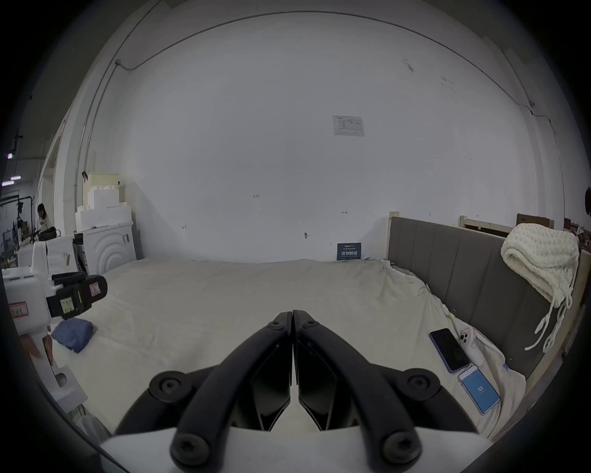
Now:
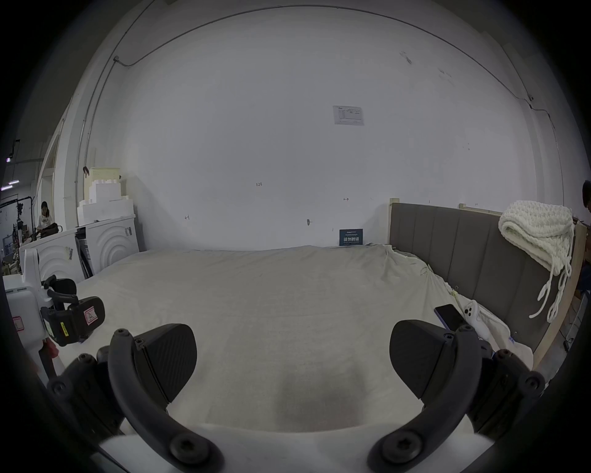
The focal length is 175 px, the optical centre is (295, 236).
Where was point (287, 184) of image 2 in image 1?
[284, 196]
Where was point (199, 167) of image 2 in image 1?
[196, 177]
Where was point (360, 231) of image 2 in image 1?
[358, 245]
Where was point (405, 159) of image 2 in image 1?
[406, 171]
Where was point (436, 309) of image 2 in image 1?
[431, 334]
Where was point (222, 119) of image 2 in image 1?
[220, 128]
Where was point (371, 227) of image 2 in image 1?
[370, 241]
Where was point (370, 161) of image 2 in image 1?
[370, 174]
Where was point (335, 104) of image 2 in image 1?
[335, 114]
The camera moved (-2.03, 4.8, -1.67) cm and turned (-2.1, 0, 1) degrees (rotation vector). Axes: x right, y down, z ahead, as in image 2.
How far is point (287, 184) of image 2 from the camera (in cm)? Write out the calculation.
Match in image 1: (284, 196)
Lens distortion: small
Without the rotation = (284, 196) rotated by (2.1, 0, -1) degrees = (283, 189)
Disparity in y = 189 - 184 = 5 px, too small to triangulate
Depth by eye: about 117.8 cm
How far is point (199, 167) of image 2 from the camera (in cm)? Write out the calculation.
Match in image 1: (196, 177)
Lens distortion: too large to triangulate
Depth by eye: about 116.9 cm
